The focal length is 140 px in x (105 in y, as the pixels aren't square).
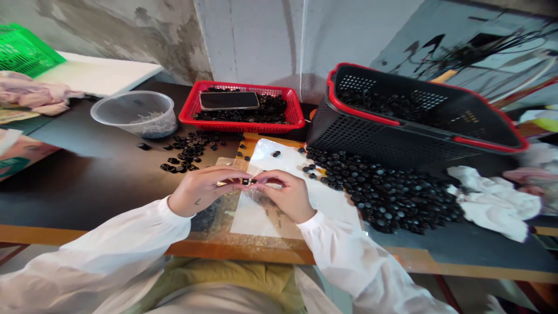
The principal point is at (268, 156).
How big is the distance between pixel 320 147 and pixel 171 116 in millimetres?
409

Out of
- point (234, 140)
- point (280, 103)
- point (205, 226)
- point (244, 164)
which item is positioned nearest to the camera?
point (205, 226)

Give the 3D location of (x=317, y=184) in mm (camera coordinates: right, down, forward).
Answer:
(117, 90, 331)

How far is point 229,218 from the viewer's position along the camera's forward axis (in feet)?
0.89

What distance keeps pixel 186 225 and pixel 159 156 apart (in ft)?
0.75

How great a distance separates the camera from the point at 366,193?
32.3 centimetres

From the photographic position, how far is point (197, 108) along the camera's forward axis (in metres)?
0.38

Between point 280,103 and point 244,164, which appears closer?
point 244,164

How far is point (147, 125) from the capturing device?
1.104ft

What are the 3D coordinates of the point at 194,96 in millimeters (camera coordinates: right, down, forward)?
(-201, -215, 371)

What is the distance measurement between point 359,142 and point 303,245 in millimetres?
300

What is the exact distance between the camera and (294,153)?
38.0 centimetres

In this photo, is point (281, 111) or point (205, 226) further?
point (281, 111)

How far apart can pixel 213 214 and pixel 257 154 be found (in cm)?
19.4

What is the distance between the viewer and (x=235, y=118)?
377mm

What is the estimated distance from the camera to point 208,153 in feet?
1.17

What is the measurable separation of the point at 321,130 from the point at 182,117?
0.33 meters

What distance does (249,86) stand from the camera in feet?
1.43

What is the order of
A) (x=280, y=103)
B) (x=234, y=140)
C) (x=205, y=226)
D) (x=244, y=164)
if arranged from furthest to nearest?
(x=280, y=103) → (x=234, y=140) → (x=244, y=164) → (x=205, y=226)

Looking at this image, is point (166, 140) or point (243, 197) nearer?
point (243, 197)

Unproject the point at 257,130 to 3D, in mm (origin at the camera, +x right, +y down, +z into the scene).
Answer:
(-33, -94, 385)

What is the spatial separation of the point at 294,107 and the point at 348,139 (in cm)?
20.0

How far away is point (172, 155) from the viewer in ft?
1.09
